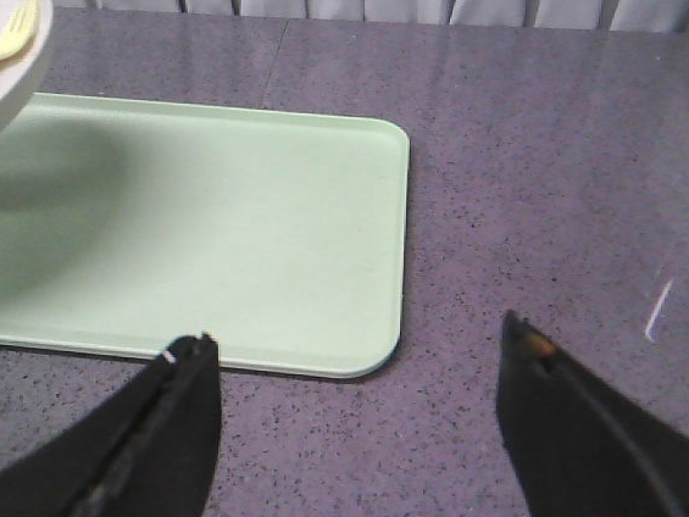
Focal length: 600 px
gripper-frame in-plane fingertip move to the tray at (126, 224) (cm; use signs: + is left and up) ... 16.2, -9.2
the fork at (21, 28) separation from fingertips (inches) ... 14.3
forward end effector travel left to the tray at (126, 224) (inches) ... 12.0
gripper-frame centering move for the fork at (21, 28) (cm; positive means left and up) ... 20.7, 4.4
